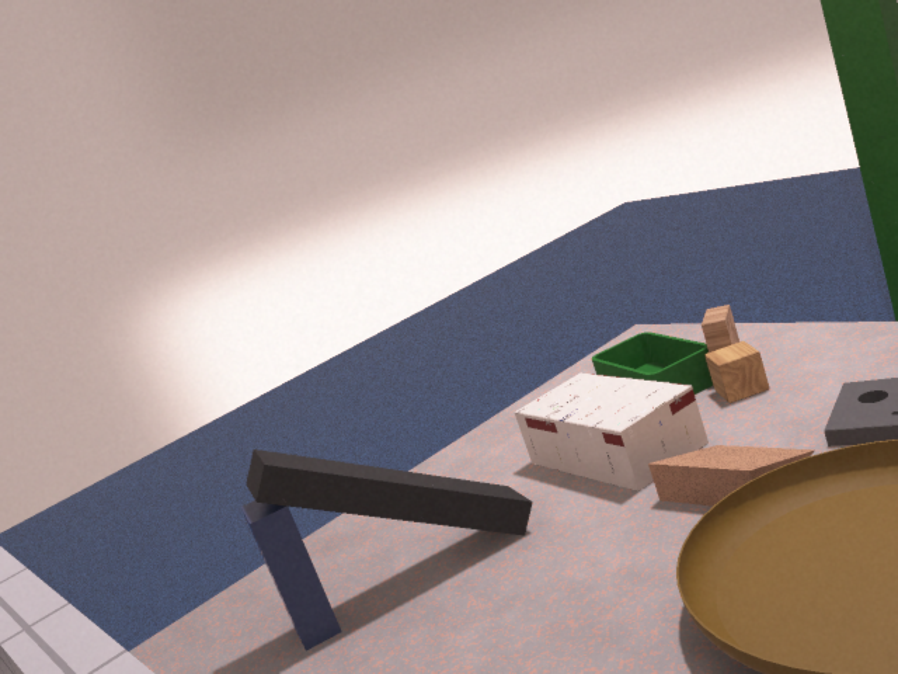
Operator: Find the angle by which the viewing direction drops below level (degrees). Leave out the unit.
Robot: 14
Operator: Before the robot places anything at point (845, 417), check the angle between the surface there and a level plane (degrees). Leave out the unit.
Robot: 0
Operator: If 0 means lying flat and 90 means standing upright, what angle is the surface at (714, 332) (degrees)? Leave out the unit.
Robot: 90
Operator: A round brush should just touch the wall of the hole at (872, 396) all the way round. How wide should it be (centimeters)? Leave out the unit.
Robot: 2.3
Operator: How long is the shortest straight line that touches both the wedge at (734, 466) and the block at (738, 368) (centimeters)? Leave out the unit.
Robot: 8.3
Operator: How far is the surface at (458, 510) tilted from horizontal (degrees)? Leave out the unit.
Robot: 90
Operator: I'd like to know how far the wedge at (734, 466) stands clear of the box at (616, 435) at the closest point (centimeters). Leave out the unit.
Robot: 1.0
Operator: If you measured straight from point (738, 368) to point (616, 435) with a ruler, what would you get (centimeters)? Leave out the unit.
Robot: 17.3
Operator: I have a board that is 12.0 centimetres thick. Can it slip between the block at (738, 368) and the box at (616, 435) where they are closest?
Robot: No
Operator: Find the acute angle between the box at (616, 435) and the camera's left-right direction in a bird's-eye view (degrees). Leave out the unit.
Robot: 56
